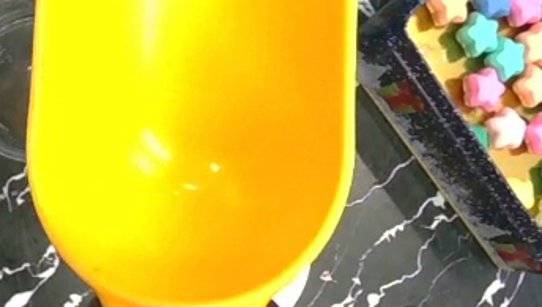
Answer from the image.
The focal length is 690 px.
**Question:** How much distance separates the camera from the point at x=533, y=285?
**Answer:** Depth: 422 mm.

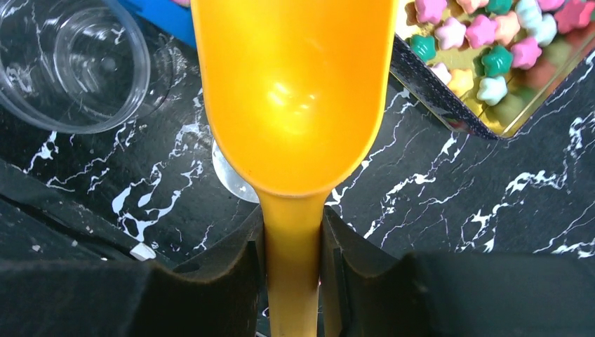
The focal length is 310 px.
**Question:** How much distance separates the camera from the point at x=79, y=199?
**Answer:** Depth: 243 mm.

